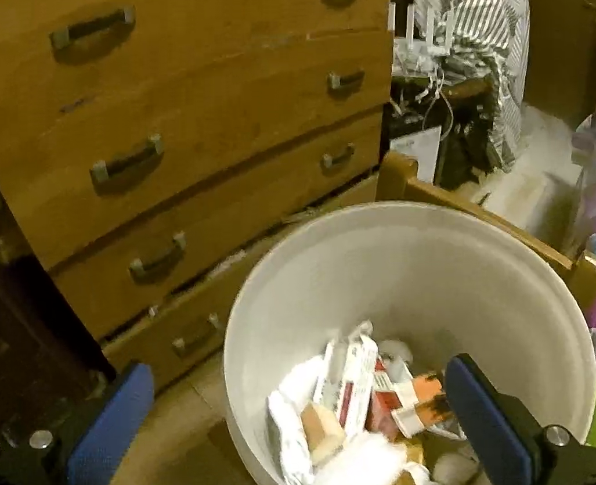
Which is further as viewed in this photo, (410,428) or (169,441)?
(169,441)

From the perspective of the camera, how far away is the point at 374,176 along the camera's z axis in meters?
0.93

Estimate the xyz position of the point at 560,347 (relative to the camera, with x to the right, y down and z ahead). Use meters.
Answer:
(0.196, 0.074, 0.204)

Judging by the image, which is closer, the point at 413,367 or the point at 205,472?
the point at 413,367

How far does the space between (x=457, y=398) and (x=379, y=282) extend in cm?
23.7

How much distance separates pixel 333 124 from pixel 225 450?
74.2 cm

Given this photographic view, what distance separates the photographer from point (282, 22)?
1.676 feet

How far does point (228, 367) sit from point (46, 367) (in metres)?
0.57

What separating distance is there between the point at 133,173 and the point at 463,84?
40.06 inches

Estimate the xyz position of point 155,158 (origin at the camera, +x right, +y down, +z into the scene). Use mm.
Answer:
(-203, -122, 474)

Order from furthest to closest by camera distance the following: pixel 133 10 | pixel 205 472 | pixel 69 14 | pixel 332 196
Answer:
1. pixel 332 196
2. pixel 205 472
3. pixel 133 10
4. pixel 69 14

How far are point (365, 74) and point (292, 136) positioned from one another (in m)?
0.24

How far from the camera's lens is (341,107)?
0.71 m

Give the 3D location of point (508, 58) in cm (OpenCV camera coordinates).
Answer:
(87.2, -78.7, 116.1)

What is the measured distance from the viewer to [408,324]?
35.8 cm

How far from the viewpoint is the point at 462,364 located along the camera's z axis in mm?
97

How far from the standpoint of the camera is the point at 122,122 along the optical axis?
41.1 cm

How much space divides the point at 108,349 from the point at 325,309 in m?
0.45

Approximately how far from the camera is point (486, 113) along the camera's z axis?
1079mm

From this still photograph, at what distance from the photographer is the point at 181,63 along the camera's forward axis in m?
0.43

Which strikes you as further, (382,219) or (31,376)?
(31,376)

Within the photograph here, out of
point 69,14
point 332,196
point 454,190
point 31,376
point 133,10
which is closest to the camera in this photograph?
point 69,14

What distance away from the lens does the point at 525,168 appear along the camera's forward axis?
1.44 meters
